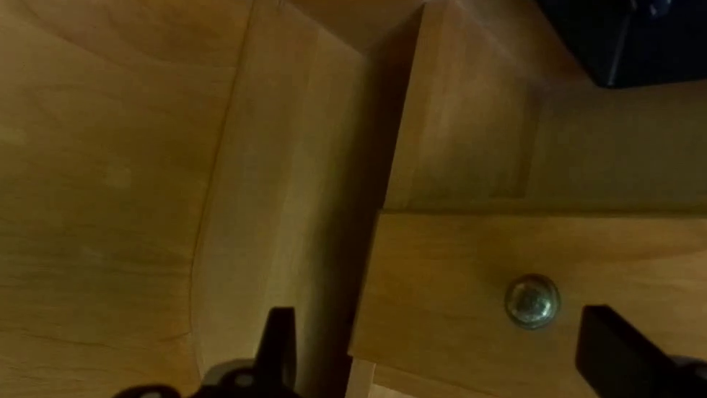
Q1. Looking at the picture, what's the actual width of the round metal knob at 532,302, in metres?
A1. It measures about 0.020 m.

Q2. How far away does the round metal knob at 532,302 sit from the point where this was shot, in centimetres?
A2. Estimated at 20.1 cm.

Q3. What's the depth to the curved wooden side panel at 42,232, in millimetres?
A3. Maybe 276 mm.

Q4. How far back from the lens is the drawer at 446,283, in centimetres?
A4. I'd say 24.6 cm.

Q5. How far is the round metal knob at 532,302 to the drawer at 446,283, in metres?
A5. Around 0.051 m.

